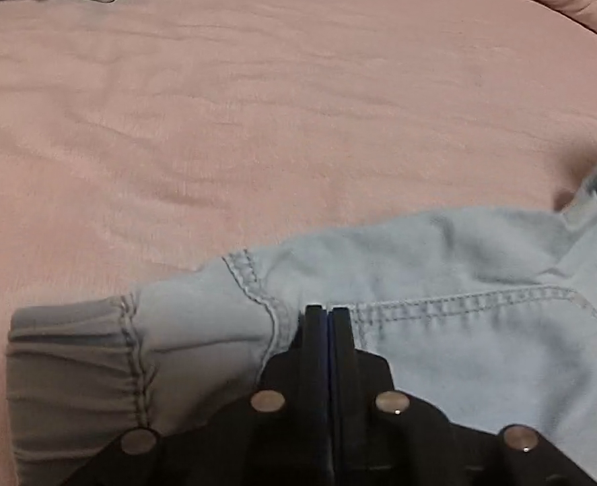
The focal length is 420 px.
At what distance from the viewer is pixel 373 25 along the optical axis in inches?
9.45

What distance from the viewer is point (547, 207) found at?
18.2 centimetres

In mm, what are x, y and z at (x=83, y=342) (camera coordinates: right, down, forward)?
(-62, 29, 104)

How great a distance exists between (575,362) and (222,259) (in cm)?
13.7

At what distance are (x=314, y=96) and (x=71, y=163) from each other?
11.2 cm

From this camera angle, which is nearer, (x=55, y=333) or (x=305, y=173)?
(x=55, y=333)

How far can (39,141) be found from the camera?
13.5 cm

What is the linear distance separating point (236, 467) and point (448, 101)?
8.30 inches

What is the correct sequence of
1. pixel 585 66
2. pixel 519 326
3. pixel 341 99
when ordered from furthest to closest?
pixel 585 66, pixel 341 99, pixel 519 326

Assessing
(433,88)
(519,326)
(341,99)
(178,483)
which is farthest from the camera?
(433,88)

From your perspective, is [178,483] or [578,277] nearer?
[178,483]

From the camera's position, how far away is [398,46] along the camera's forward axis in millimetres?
230

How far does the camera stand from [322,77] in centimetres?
19.3

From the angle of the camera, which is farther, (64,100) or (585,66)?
(585,66)

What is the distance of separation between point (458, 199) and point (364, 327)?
7.9 centimetres

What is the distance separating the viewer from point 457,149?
18.7 centimetres

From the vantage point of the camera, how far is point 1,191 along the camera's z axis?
120mm

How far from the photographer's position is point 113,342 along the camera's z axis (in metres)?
0.108

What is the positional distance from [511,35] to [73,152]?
14.18 inches

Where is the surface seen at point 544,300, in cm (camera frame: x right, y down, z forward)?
(9.6, 2.5, 14.0)

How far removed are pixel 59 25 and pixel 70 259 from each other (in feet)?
0.495

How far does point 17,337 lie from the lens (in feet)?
0.317

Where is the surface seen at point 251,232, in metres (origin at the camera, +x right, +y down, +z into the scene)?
(-0.016, -0.003, 0.137)
